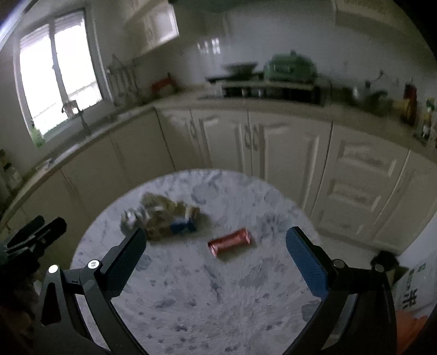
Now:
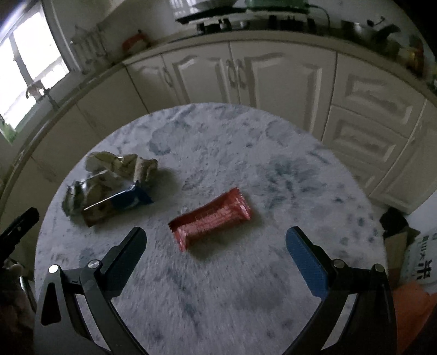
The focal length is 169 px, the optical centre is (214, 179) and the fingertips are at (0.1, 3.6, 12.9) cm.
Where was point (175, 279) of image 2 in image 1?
[208, 270]
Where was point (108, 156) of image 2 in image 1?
[164, 199]
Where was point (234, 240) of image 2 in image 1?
[241, 252]
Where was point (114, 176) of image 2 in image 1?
[168, 212]
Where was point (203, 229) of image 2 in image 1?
[226, 246]
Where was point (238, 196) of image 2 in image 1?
[245, 232]
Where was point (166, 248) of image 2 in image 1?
[203, 254]
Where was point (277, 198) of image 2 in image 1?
[265, 234]
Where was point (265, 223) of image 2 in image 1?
[257, 245]
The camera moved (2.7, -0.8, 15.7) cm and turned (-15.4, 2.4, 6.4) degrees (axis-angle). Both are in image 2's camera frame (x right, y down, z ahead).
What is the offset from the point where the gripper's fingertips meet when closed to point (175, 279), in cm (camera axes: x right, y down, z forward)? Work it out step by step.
Same point in image 1: (208, 270)
Lens distortion: significant, but it mostly cancels in the depth
Corrected for the turn = (208, 270) rotated by (15.4, -2.4, -6.4) degrees = (209, 218)
Disparity in y = 218 - 279 = -61 px
Pixels from centre = 218 - 179 = 39 px
Depth = (focal length × move down - pixels from centre × move ahead) / disparity = (169 × (-0.8) - 39 × 15.7) / (-61) = (-135.2 - 612.3) / (-61) = -747.5 / (-61) = 12.3 cm
Right of the camera ≈ -3.3 cm
Down from the camera ≈ 8.6 cm
From the fingertips = (right, down, depth) - fingertips = (-3.3, 8.6, 12.3) - (0.1, 3.6, 12.9) = (-3.4, 5.0, -0.6) cm
Is that point where the fingertips would close? no
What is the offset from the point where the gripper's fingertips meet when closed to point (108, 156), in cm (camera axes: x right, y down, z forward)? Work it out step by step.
Same point in image 1: (164, 199)
Lens distortion: too large to triangulate
Estimated depth ≈ 21.3 cm
Right of the camera ≈ -15.8 cm
Down from the camera ≈ -3.4 cm
From the fingertips = (right, down, depth) - fingertips = (-15.8, -3.4, 21.3) - (0.1, 3.6, 12.9) = (-15.9, -7.0, 8.4) cm
Is that point where the fingertips would close? no
